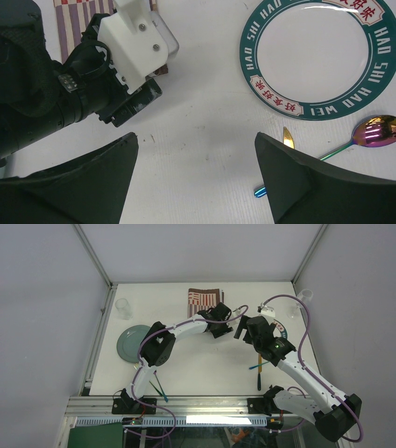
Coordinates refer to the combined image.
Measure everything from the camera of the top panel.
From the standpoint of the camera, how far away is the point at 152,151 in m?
0.34

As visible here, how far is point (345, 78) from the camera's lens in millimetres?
286

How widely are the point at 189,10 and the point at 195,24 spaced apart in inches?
1.08

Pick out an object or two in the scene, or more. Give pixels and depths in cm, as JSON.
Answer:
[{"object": "iridescent metal spoon", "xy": [373, 130], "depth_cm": 26.4}]

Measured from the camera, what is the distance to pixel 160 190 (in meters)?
0.34

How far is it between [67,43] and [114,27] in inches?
10.99

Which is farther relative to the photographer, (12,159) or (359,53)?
(12,159)

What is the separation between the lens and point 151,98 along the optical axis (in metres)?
0.23

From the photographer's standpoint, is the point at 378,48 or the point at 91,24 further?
the point at 378,48

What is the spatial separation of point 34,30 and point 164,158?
0.26 meters

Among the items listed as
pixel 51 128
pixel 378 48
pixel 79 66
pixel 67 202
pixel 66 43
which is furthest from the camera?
pixel 66 43

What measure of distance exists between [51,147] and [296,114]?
439 millimetres

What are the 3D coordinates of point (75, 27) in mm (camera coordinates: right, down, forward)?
(-234, -158, 380)

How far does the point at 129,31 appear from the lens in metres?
0.17

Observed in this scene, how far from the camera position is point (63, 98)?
177 mm

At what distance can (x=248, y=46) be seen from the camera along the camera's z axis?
30.4 cm

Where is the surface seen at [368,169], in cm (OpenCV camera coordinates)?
(23.3, 8.1, 27.2)

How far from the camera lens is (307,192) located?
7.9cm
